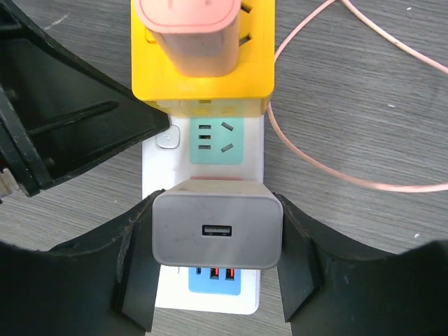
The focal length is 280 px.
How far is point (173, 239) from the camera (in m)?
0.110
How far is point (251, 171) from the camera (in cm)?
16.4
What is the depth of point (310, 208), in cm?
19.4
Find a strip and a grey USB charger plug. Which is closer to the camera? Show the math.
Strip: at (253, 175), depth ≈ 16.5 cm
Grey USB charger plug: at (217, 229), depth ≈ 10.9 cm
Compare the depths: 10.9 < 16.5
Closer to the camera: grey USB charger plug
